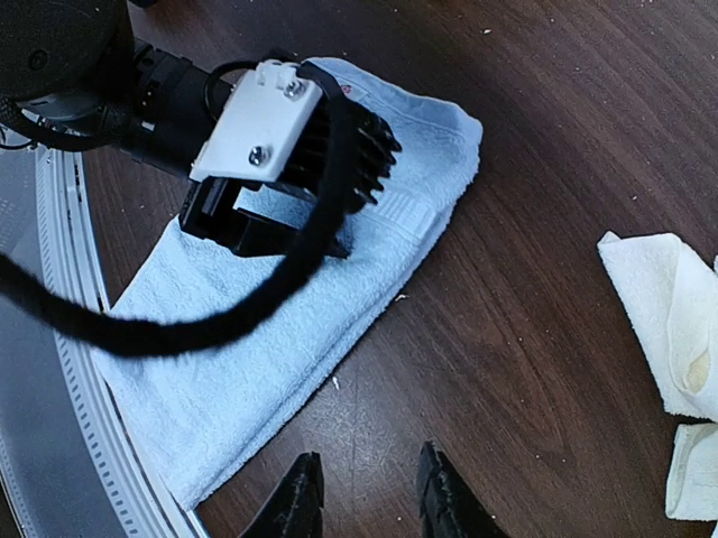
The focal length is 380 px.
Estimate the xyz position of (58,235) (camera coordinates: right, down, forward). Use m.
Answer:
(-0.383, -0.039, 0.369)

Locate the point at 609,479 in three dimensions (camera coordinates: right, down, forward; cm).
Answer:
(14.8, 12.8, 17.2)

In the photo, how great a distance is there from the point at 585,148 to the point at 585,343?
12.1cm

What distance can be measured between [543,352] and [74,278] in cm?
45.9

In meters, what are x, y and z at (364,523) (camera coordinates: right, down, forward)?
(0.000, 0.172, 0.214)

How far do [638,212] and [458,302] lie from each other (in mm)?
129

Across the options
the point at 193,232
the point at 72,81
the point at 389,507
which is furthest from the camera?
the point at 389,507

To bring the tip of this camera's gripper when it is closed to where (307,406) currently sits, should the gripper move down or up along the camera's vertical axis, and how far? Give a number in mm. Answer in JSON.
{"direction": "down", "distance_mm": 38}

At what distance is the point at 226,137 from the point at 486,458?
0.707 ft

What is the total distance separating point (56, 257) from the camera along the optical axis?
0.36 m

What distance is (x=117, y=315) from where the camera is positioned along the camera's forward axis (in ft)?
0.99

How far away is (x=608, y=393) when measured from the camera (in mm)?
182

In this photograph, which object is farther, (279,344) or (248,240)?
(279,344)

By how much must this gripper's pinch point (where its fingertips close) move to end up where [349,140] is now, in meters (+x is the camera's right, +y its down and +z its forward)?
(-0.006, -0.091, 0.013)

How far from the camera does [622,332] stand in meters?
0.18

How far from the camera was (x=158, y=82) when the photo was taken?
14.3cm

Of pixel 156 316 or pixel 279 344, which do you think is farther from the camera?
pixel 156 316

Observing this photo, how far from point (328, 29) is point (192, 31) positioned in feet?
0.62

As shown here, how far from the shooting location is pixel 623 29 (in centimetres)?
20.2

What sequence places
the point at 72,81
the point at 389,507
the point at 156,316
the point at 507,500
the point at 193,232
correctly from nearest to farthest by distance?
the point at 72,81
the point at 193,232
the point at 507,500
the point at 389,507
the point at 156,316

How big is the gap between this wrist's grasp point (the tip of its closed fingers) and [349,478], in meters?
0.15

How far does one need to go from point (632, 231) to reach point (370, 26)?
0.25 meters

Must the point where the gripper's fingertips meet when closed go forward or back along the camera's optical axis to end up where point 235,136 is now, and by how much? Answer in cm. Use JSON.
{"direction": "forward", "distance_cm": 3.4}

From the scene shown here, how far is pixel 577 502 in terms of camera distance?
0.576 ft

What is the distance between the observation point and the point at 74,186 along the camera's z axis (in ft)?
1.24

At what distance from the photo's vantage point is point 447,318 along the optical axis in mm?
220

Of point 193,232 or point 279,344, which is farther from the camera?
point 279,344
